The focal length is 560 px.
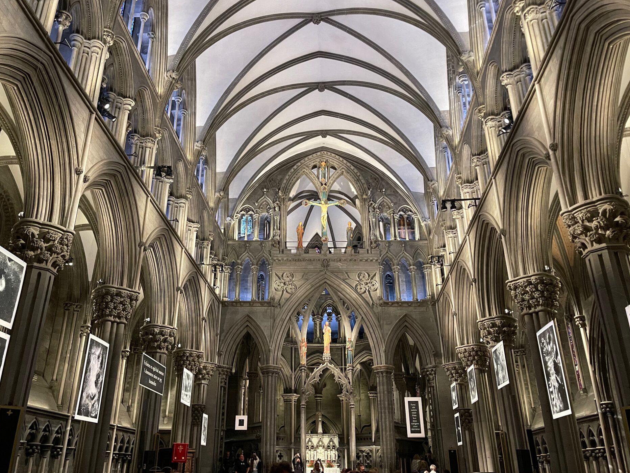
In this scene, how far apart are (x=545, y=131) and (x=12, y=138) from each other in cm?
975

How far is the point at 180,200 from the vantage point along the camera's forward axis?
18.2 m

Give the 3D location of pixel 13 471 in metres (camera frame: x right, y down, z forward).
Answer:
(-4.24, 3.31, 7.72)

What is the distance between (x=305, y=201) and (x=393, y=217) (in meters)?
4.16

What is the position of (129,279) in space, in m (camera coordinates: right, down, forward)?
(-4.41, 1.03, 13.14)

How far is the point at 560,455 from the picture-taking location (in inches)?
417

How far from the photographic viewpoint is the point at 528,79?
1227 cm

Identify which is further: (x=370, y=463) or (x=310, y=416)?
(x=310, y=416)

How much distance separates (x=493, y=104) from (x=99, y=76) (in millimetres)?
9468

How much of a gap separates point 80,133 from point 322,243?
54.8ft

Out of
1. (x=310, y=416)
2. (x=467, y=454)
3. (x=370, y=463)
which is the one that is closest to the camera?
(x=467, y=454)

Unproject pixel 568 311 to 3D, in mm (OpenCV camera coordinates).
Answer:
(7958, 2365, 17616)

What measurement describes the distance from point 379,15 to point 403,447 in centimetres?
1882

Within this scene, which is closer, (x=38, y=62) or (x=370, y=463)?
(x=38, y=62)

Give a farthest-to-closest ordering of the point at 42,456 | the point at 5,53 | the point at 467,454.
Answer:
the point at 467,454
the point at 42,456
the point at 5,53

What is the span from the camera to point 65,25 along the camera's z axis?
10.8 meters

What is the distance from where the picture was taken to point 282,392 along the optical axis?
104 feet

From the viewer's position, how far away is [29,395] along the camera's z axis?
48.2 ft

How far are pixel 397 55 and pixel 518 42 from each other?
24.5ft

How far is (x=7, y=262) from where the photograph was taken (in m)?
8.07

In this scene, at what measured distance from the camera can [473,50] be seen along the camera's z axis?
15.7 meters

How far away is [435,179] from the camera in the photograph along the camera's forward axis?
889 inches

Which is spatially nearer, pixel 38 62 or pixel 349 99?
pixel 38 62
